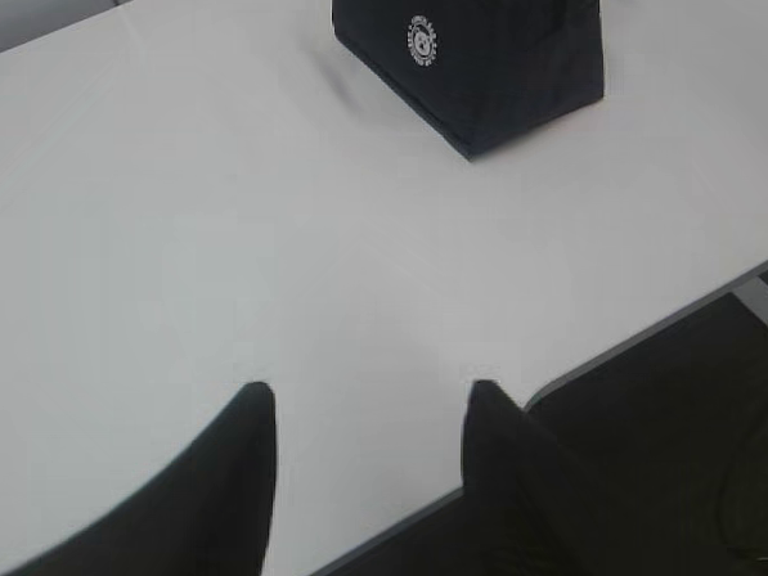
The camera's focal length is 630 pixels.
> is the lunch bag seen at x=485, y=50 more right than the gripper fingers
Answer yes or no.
yes
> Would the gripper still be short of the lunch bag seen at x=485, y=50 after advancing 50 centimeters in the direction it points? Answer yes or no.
no
